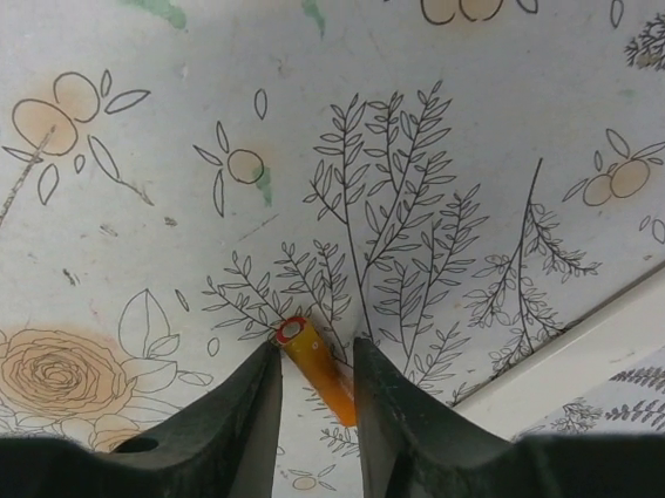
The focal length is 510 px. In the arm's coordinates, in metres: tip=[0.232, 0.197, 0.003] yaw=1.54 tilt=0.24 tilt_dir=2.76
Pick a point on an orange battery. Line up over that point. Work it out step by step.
Orange battery: pixel (298, 338)
Going straight down, the gripper lands at: (316, 347)
Offset right in the picture ~ -0.005 m
Offset up in the picture ~ 0.006 m
Picture right, in the arm's axes = (cos(yaw), sin(yaw)) = (cos(1.54), sin(1.54)) = (0.031, 1.000)
Picture up, in the arm's axes = (-sin(yaw), cos(yaw)) = (-1.000, 0.031)
Move = offset right * picture right + offset up * picture up = -0.005 * (0.031, 1.000) + 0.006 * (-1.000, 0.031) = (-0.006, -0.005) m
Target = tip + move = (0.232, 0.197) + (-0.006, -0.005) = (0.226, 0.192) m
Length of the move = sqrt((-0.006)**2 + (-0.005)**2) = 0.008 m
Lined up before moving (within 0.02 m)? 0.008 < 0.02, so yes
